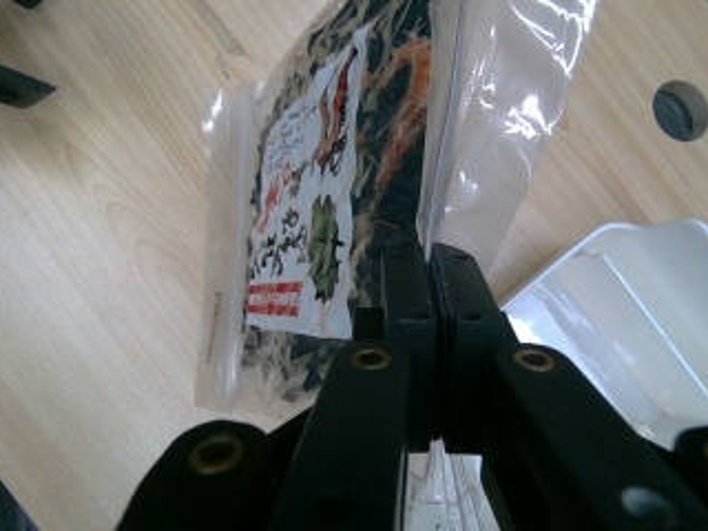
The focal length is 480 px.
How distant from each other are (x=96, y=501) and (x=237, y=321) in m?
0.129

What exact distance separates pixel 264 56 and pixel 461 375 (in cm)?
30.4

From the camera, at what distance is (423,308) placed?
3.30 inches

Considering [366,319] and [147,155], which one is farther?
[147,155]

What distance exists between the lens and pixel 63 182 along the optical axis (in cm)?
30.5

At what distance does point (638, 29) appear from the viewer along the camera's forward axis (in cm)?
35.6

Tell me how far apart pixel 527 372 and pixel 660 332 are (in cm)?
30.3

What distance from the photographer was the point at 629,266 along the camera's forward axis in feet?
0.967

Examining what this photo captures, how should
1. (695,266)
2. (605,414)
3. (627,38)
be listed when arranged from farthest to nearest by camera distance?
(627,38), (695,266), (605,414)

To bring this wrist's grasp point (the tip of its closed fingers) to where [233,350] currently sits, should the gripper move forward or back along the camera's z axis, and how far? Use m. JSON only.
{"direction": "forward", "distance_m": 0.191}

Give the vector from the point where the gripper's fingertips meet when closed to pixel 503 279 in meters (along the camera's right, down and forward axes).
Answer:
(0.087, 0.003, 0.213)

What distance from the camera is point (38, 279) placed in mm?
297

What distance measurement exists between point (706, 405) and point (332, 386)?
344 mm

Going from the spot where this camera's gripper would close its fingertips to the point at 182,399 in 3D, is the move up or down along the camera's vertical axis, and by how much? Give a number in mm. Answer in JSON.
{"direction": "down", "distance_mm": 75}

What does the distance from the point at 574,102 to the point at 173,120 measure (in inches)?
11.06

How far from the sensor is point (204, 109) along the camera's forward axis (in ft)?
1.048

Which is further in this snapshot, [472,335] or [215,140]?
[215,140]

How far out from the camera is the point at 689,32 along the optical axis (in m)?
0.361

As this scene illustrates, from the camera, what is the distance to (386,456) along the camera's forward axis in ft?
0.180

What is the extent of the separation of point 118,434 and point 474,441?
27.2cm

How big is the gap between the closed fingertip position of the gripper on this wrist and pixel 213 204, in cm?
23.1

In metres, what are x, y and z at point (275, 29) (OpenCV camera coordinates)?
(-0.053, -0.160, 0.330)

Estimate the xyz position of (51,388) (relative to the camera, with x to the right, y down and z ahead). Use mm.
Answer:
(-176, 72, 291)

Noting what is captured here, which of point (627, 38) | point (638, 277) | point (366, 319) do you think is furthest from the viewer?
point (627, 38)

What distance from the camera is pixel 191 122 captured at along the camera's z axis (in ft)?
1.042

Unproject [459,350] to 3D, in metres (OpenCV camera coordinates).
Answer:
(0.017, 0.014, 0.079)
